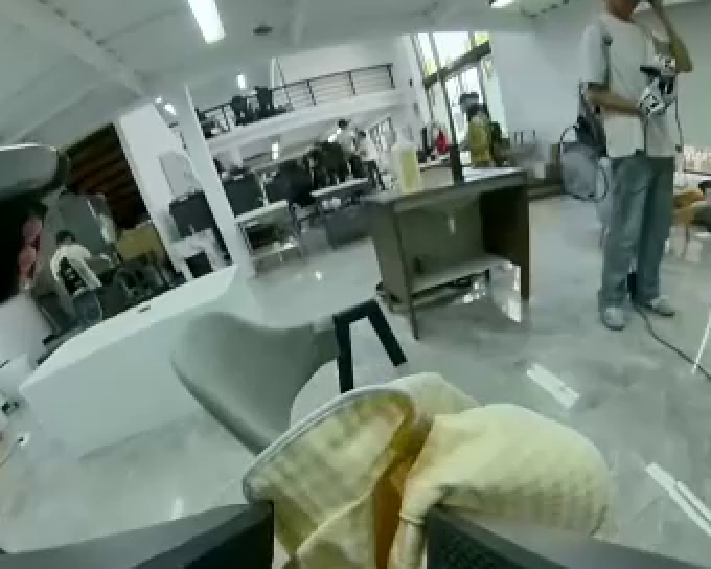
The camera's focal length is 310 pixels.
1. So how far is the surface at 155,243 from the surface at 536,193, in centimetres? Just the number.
546.9
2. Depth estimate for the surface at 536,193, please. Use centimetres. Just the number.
439.1
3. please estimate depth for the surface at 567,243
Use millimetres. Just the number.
2491
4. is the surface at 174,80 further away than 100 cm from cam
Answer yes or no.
yes
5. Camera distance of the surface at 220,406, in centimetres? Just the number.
30.5
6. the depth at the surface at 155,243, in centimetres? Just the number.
406.9
